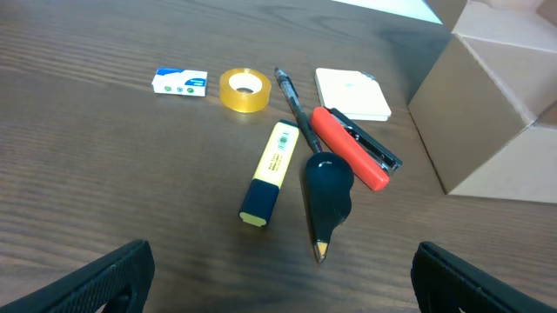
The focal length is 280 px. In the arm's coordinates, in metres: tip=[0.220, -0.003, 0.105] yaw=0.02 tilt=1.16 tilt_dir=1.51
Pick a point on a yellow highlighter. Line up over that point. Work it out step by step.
Yellow highlighter: pixel (256, 209)
Where the gripper would land: below the image
Gap right in the image ≈ 0.000 m
Gap up in the image ≈ 0.073 m
Image right, in the arm's axes = (cos(yaw), sin(yaw)) = (cos(0.02), sin(0.02)) = (1.000, 0.020)
Image up, in the arm's axes = (-sin(yaw), cos(yaw)) = (-0.020, 1.000)
Move = gap right * image right + gap up * image up = 0.000 * (1.000, 0.020) + 0.073 * (-0.020, 1.000) = (-0.001, 0.073) m
Target = tip + move = (0.220, -0.003) + (-0.001, 0.073) = (0.219, 0.070) m
Distance to move = sqrt((-0.001)^2 + 0.073^2) = 0.073 m
Lined up to begin with (within 0.02 m)? 0.073 >= 0.02, so no
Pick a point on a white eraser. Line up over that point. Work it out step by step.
White eraser: pixel (175, 81)
Where the gripper would land: below the image
Gap right in the image ≈ -0.094 m
Gap up in the image ≈ 0.213 m
Image right, in the arm's axes = (cos(yaw), sin(yaw)) = (cos(0.02), sin(0.02)) = (1.000, 0.020)
Image up, in the arm's axes = (-sin(yaw), cos(yaw)) = (-0.020, 1.000)
Move = gap right * image right + gap up * image up = -0.094 * (1.000, 0.020) + 0.213 * (-0.020, 1.000) = (-0.098, 0.211) m
Target = tip + move = (0.220, -0.003) + (-0.098, 0.211) = (0.122, 0.208) m
Distance to move = sqrt((-0.098)^2 + 0.211^2) = 0.233 m
Lined up to begin with (within 0.02 m)? 0.233 >= 0.02, so no
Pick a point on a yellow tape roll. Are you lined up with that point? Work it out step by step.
Yellow tape roll: pixel (244, 83)
Where the gripper would land: below the image
Gap right in the image ≈ -0.022 m
Gap up in the image ≈ 0.226 m
Image right, in the arm's axes = (cos(yaw), sin(yaw)) = (cos(0.02), sin(0.02)) = (1.000, 0.020)
Image up, in the arm's axes = (-sin(yaw), cos(yaw)) = (-0.020, 1.000)
Move = gap right * image right + gap up * image up = -0.022 * (1.000, 0.020) + 0.226 * (-0.020, 1.000) = (-0.027, 0.226) m
Target = tip + move = (0.220, -0.003) + (-0.027, 0.226) = (0.193, 0.223) m
Distance to move = sqrt((-0.027)^2 + 0.226^2) = 0.228 m
Lined up (within 0.02 m)? 0.228 >= 0.02, so no
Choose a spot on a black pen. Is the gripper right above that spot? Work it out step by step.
Black pen: pixel (285, 83)
Where the gripper would land: below the image
Gap right in the image ≈ 0.024 m
Gap up in the image ≈ 0.246 m
Image right, in the arm's axes = (cos(yaw), sin(yaw)) = (cos(0.02), sin(0.02)) = (1.000, 0.020)
Image up, in the arm's axes = (-sin(yaw), cos(yaw)) = (-0.020, 1.000)
Move = gap right * image right + gap up * image up = 0.024 * (1.000, 0.020) + 0.246 * (-0.020, 1.000) = (0.019, 0.246) m
Target = tip + move = (0.220, -0.003) + (0.019, 0.246) = (0.239, 0.243) m
Distance to move = sqrt(0.019^2 + 0.246^2) = 0.247 m
Lined up (within 0.02 m)? 0.247 >= 0.02, so no
